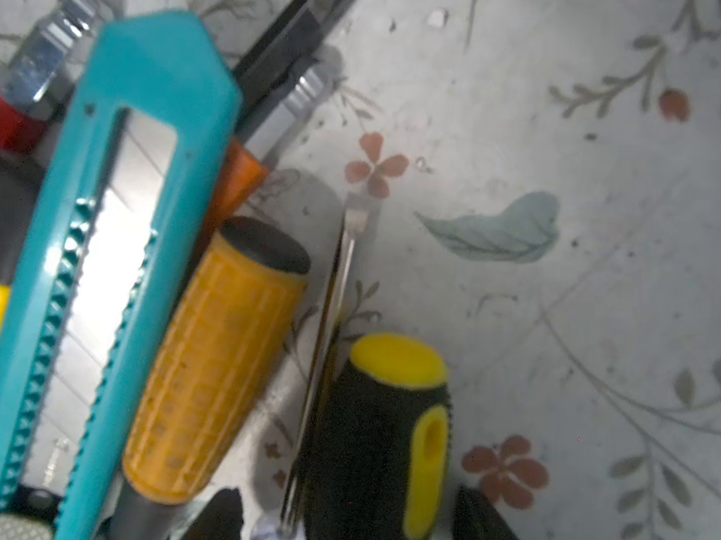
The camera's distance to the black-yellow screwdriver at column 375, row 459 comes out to 7.5 cm.
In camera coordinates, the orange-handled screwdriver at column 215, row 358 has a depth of 7.9 cm.
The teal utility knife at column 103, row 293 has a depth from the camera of 8.3 cm.
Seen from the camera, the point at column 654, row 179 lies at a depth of 8.5 cm.
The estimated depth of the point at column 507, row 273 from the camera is 9.1 cm.
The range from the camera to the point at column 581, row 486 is 9.3 cm.
